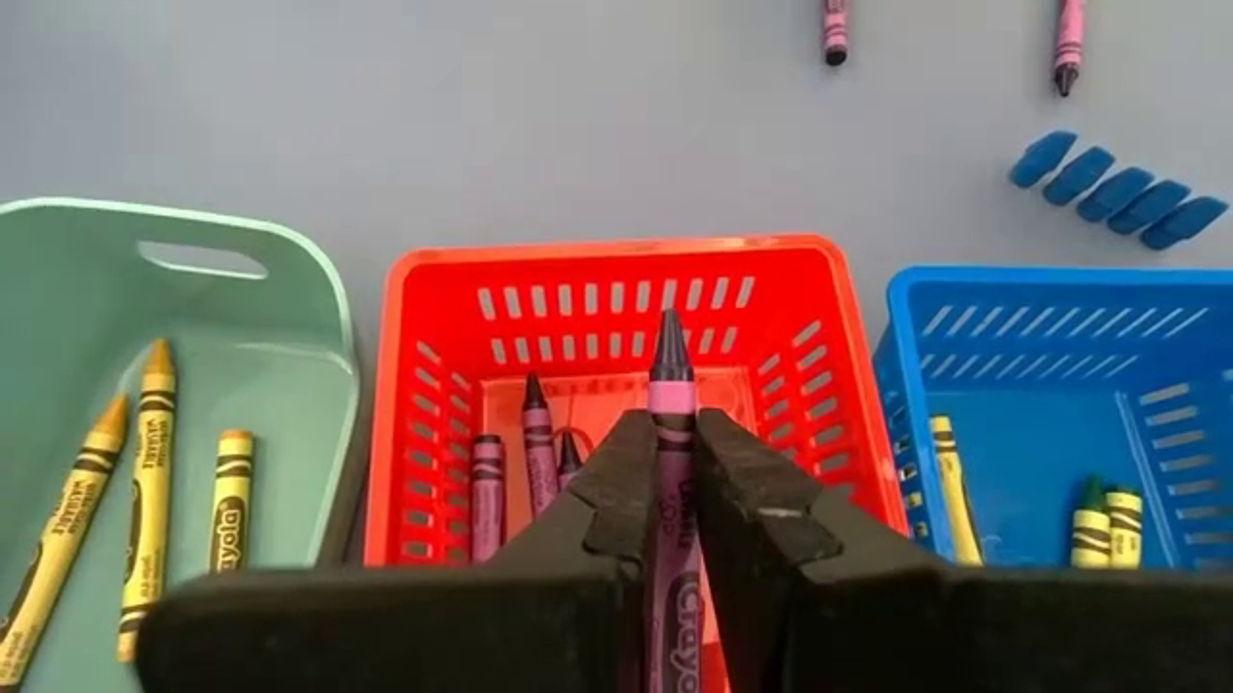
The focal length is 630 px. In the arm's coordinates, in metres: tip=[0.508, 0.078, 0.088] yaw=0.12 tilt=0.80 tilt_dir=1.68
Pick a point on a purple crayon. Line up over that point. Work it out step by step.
Purple crayon: at (669, 412)
Going straight down, the gripper lands at: (650, 529)
Error right in the image ≈ -0.003 m
Error up in the image ≈ 0.003 m
Image right, in the arm's axes = (cos(yaw), sin(yaw)) = (cos(0.12), sin(0.12)) = (0.993, 0.120)
Image up, in the arm's axes = (-sin(yaw), cos(yaw)) = (-0.120, 0.993)
Move = error right · image right + error up · image up = -0.003 · (0.993, 0.120) + 0.003 · (-0.120, 0.993) = (-0.003, 0.003) m
Goal = tip + move = (0.508, 0.078) + (-0.003, 0.003) = (0.505, 0.081) m
Length of the move = √((-0.003)² + 0.003²) = 0.004 m
Lined up already (within 0.02 m)? 0.004 < 0.02, so yes
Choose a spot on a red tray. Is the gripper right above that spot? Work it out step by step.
Red tray: at (434, 289)
Going straight down, the gripper lands at: (650, 529)
Error right in the image ≈ -0.056 m
Error up in the image ≈ 0.049 m
Image right, in the arm's axes = (cos(yaw), sin(yaw)) = (cos(0.12), sin(0.12)) = (0.993, 0.120)
Image up, in the arm's axes = (-sin(yaw), cos(yaw)) = (-0.120, 0.993)
Move = error right · image right + error up · image up = -0.056 · (0.993, 0.120) + 0.049 · (-0.120, 0.993) = (-0.061, 0.042) m
Goal = tip + move = (0.508, 0.078) + (-0.061, 0.042) = (0.447, 0.120) m
Length of the move = √((-0.061)² + 0.042²) = 0.074 m
Lined up (within 0.02 m)? 0.074 ≥ 0.02, so no
